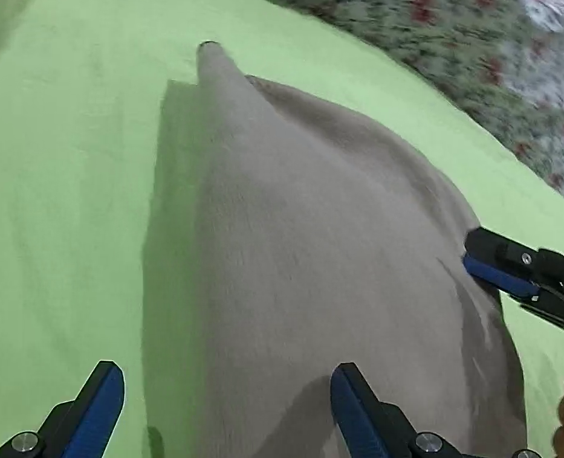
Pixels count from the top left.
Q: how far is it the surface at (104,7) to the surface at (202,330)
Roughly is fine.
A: I get 29cm.
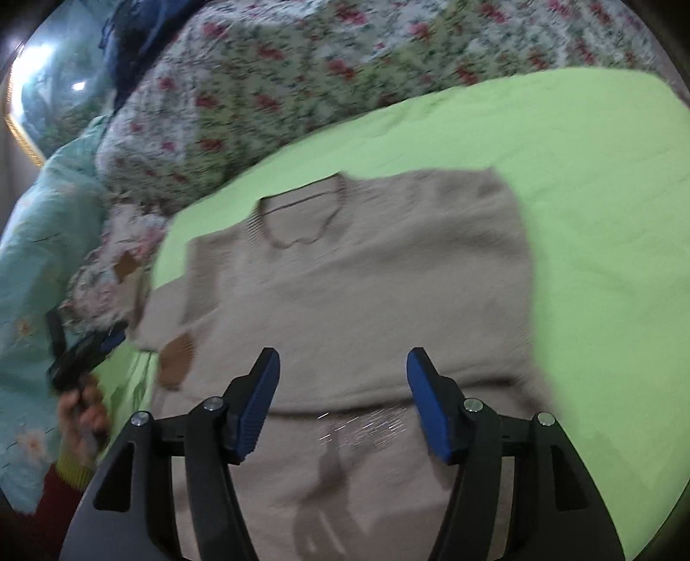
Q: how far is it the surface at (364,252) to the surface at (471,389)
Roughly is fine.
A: I get 15cm.
